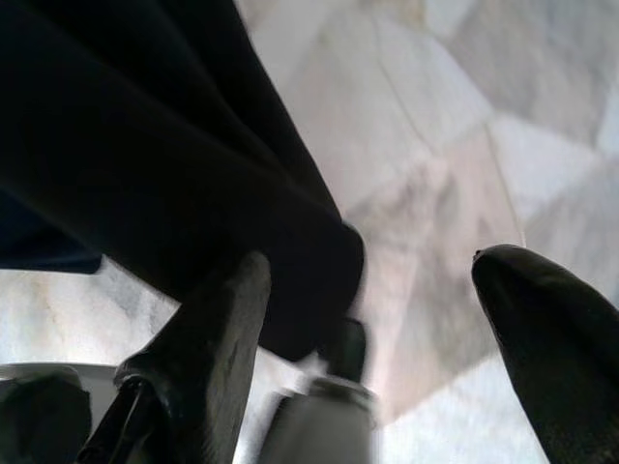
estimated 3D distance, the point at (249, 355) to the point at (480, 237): 24.1 inches
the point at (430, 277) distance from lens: 24.5 inches
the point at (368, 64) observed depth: 27.1 inches
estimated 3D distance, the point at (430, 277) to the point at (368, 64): 15.2 inches
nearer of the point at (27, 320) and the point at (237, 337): the point at (237, 337)
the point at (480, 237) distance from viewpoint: 24.6 inches
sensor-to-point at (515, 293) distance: 3.2 inches
